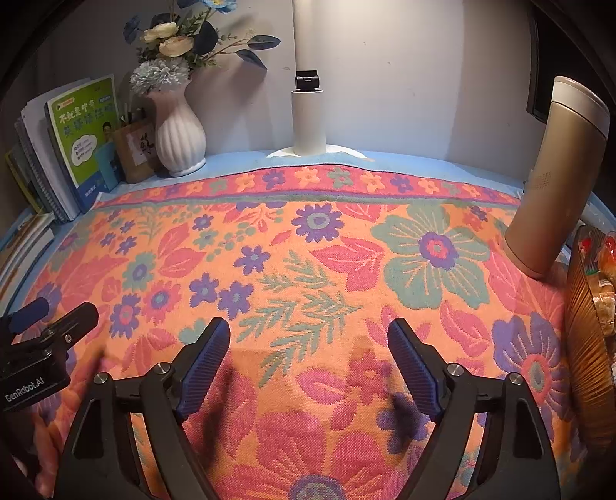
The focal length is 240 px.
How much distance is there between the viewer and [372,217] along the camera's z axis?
0.224 m

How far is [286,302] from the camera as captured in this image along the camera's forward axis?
0.528 ft

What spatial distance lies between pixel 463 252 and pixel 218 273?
21.7cm

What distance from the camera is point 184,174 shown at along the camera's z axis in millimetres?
362

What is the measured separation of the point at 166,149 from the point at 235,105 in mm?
146

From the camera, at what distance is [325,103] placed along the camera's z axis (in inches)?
13.14

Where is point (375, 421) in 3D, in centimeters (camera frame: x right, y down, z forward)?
(3.7, 8.9, 10.1)

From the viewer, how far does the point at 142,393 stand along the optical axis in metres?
0.055

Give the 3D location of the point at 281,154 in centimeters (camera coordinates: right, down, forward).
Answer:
(-3.8, -15.9, 34.1)

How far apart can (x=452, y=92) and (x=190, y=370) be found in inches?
18.97

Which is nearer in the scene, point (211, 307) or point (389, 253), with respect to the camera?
point (211, 307)

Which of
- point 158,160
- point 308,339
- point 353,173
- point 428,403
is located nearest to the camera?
point 428,403

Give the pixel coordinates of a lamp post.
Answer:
(308, 115)

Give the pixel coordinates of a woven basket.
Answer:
[583, 327]

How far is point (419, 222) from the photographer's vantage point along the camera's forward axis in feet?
0.706

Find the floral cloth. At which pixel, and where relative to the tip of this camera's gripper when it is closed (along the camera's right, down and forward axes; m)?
(308,250), offset (0.001, -0.042, 0.068)

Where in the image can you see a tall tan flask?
(554, 177)

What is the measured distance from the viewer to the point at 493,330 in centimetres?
12.6

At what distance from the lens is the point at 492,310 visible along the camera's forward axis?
13.8 centimetres

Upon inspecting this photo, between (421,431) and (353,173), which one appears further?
(353,173)

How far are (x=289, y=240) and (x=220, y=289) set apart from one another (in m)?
0.074
